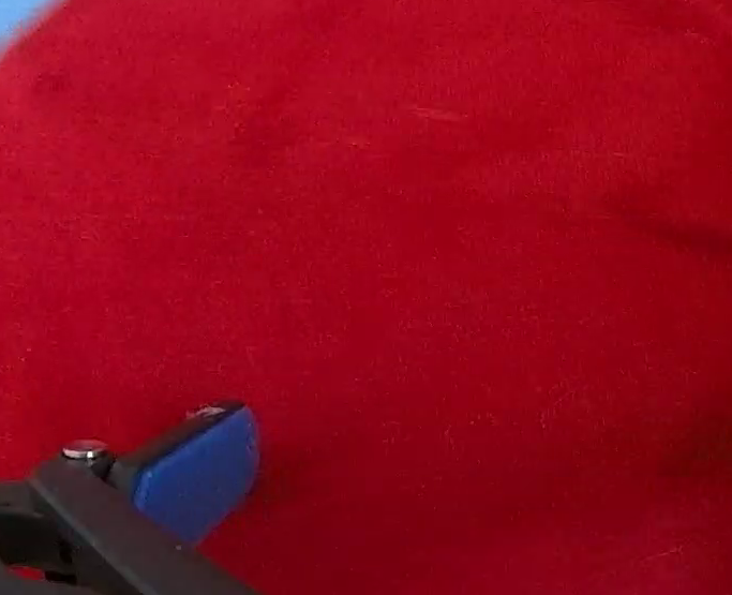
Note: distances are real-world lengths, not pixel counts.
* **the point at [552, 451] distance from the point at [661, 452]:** 2.3cm
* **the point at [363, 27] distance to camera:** 24.2cm
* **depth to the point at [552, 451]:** 15.6cm
